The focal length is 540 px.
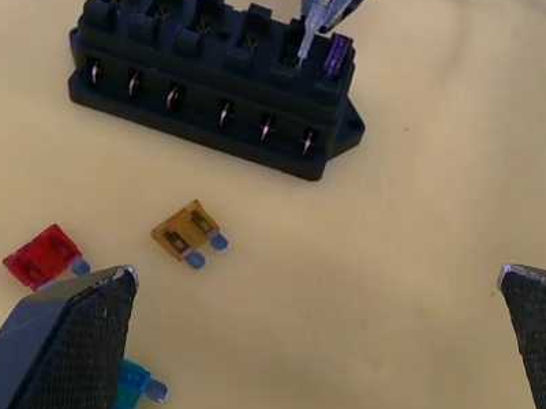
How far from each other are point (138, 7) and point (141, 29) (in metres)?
0.01

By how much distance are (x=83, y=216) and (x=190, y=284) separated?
0.04 meters

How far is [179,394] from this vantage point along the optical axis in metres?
0.14

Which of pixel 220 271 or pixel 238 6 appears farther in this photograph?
pixel 238 6

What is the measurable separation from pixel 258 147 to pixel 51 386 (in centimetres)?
13.1

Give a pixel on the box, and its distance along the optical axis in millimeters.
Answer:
(217,85), 181 millimeters

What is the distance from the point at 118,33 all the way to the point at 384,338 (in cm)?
13.0

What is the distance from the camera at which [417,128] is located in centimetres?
20.9

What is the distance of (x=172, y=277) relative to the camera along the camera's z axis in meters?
0.16

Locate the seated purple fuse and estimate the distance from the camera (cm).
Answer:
[337,52], 17.7 cm

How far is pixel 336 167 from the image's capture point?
0.20m

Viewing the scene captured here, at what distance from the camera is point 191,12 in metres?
0.19

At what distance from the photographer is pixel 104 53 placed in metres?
0.18

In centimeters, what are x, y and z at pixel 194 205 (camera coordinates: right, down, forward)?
(-2.5, 0.0, 17.4)

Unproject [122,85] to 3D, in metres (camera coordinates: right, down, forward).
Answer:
(-0.052, -0.041, 0.189)

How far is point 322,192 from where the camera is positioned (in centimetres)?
18.8

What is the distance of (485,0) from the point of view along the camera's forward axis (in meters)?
0.26
